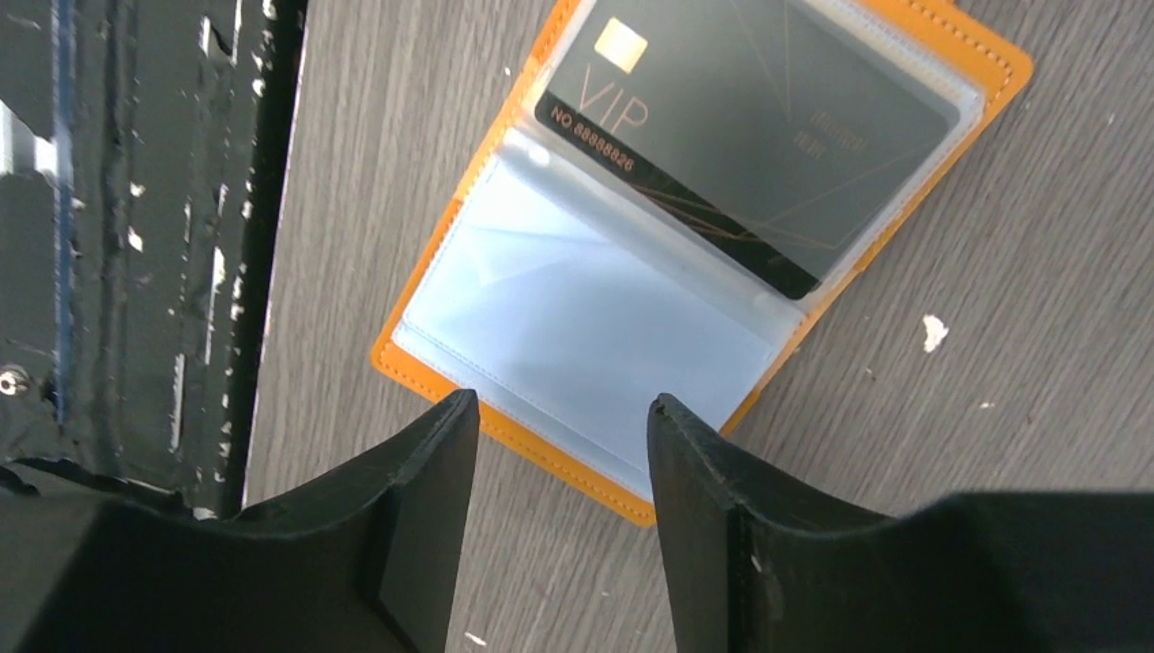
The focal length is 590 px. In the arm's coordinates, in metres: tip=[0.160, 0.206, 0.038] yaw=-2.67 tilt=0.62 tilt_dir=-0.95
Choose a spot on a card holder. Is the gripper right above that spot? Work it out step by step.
Card holder: at (618, 282)
Where the gripper would land: (566, 378)
Error right in the image ≈ 0.013 m
Error up in the image ≈ 0.028 m
Image right, in the arm's axes = (cos(yaw), sin(yaw)) = (cos(-2.67), sin(-2.67)) = (-0.891, -0.454)
Image up, in the arm's axes = (-sin(yaw), cos(yaw)) = (0.454, -0.891)
Move = error right · image right + error up · image up = 0.013 · (-0.891, -0.454) + 0.028 · (0.454, -0.891) = (0.001, -0.031) m
Target = tip + move = (0.160, 0.206) + (0.001, -0.031) = (0.161, 0.175) m
Distance to move = √(0.001² + (-0.031)²) = 0.031 m
Lined up (within 0.02 m)? 0.031 ≥ 0.02, so no
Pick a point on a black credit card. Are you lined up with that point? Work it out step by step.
Black credit card: at (723, 98)
Where the gripper would land: (566, 378)
Error right in the image ≈ 0.038 m
Error up in the image ≈ 0.074 m
Image right, in the arm's axes = (cos(yaw), sin(yaw)) = (cos(-2.67), sin(-2.67)) = (-0.891, -0.454)
Image up, in the arm's axes = (-sin(yaw), cos(yaw)) = (0.454, -0.891)
Move = error right · image right + error up · image up = 0.038 · (-0.891, -0.454) + 0.074 · (0.454, -0.891) = (0.000, -0.083) m
Target = tip + move = (0.160, 0.206) + (0.000, -0.083) = (0.160, 0.123) m
Distance to move = √(0.000² + (-0.083)²) = 0.083 m
Lined up (within 0.02 m)? 0.083 ≥ 0.02, so no
